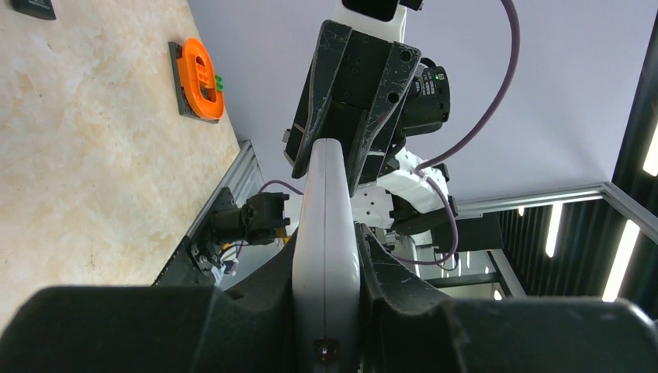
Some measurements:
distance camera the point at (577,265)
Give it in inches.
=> 108.9 inches
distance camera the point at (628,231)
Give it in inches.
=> 86.8 inches
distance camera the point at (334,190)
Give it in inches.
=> 4.7 inches
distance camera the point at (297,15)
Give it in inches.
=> 28.2 inches
